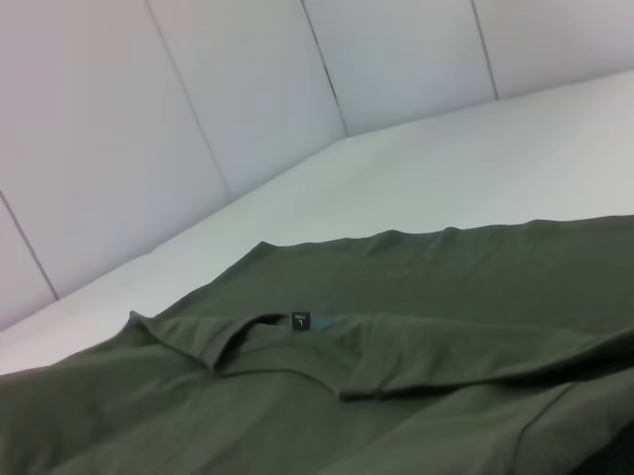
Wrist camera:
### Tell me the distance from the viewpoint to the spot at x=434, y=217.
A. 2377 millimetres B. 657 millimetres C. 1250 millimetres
B

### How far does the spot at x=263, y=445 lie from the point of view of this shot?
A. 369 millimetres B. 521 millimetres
A

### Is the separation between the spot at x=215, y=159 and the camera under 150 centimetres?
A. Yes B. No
A

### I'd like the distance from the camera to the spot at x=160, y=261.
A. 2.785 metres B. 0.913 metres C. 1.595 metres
B

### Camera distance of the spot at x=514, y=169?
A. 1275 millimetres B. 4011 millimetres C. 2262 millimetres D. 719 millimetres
D

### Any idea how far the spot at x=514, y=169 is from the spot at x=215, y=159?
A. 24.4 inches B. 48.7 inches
A

